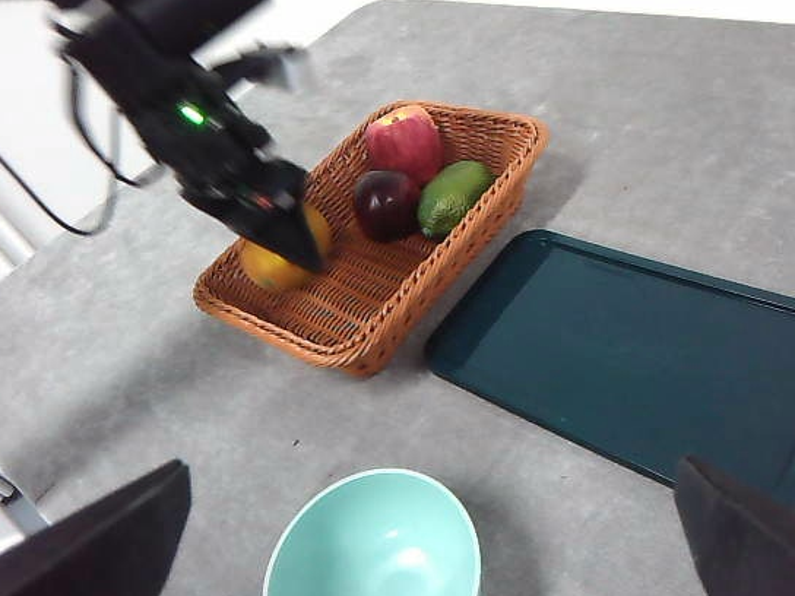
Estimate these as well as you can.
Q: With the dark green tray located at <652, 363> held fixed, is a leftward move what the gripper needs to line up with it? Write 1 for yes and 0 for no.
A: 0
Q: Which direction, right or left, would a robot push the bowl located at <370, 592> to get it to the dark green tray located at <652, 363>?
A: right
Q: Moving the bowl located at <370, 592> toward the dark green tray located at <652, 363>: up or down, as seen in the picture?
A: up
